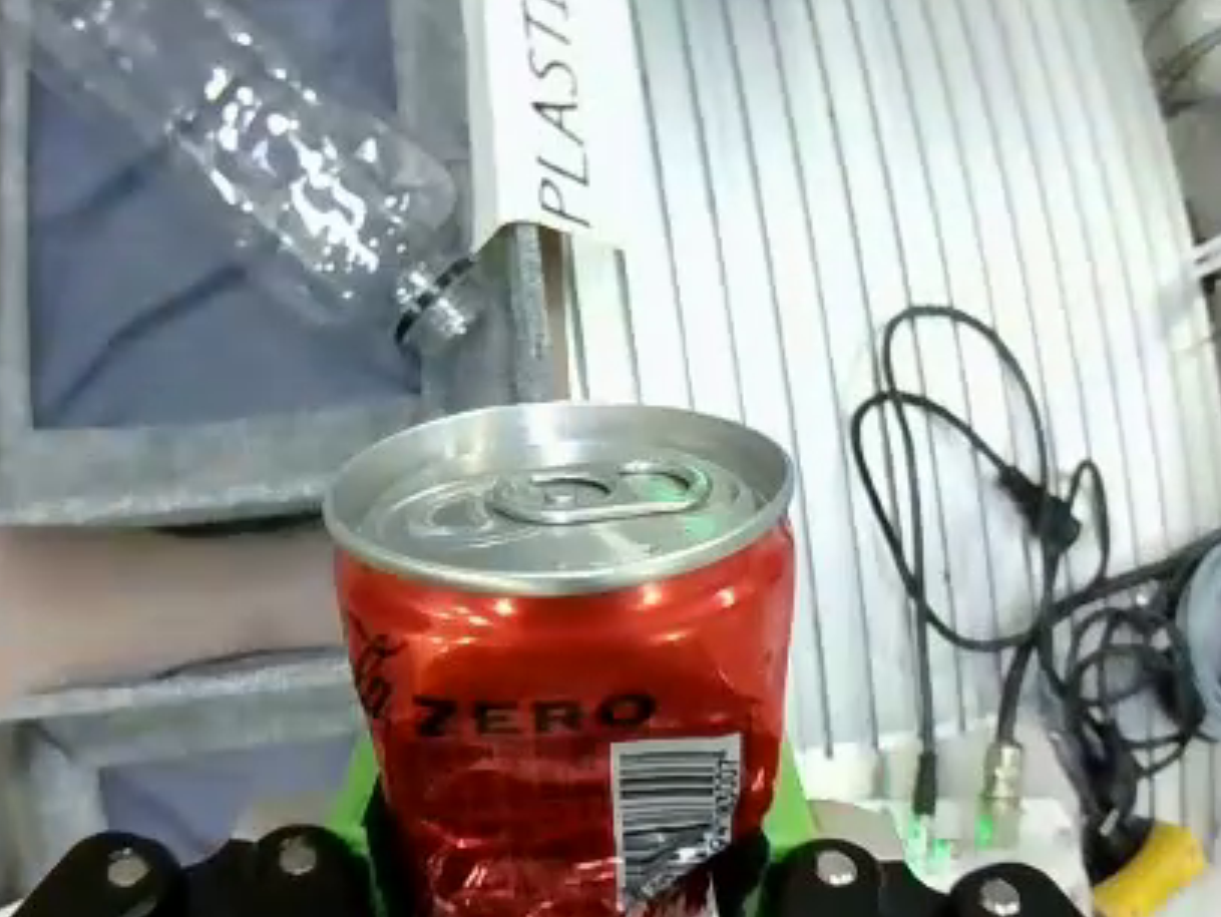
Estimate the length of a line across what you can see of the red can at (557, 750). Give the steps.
True size ≈ 4.2 cm
Edge pixels: (377, 750), (780, 750)
Size in the image = 780 - 377 = 403 px
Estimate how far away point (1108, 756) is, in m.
0.44
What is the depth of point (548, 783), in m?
0.11
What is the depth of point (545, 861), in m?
0.11
